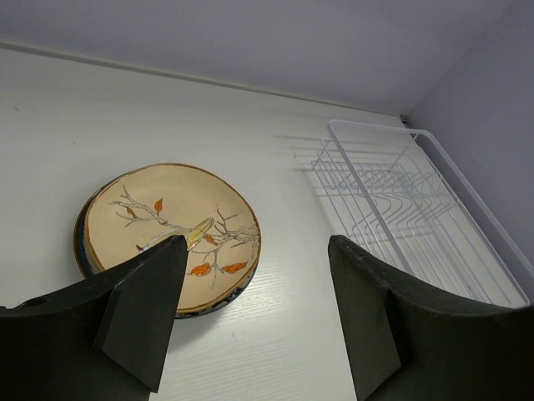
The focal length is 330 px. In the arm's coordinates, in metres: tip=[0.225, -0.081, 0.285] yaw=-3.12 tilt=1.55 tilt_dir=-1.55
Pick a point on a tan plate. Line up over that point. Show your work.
Tan plate: pixel (156, 202)
Where the gripper would land: (161, 366)
Error right in the image: about -0.048 m
Error up in the image: about 0.174 m
Image right, in the arm's axes = (cos(yaw), sin(yaw)) = (cos(-3.12), sin(-3.12)) = (-1.000, -0.022)
Image up, in the arm's axes = (-sin(yaw), cos(yaw)) = (0.022, -1.000)
Move = error right * image right + error up * image up = -0.048 * (-1.000, -0.022) + 0.174 * (0.022, -1.000) = (0.052, -0.173) m
Goal = tip + move = (0.225, -0.081) + (0.052, -0.173) = (0.277, -0.254) m
Distance to move = sqrt(0.052^2 + (-0.173)^2) = 0.181 m
Lined up before the move (within 0.02 m)? 0.181 >= 0.02, so no
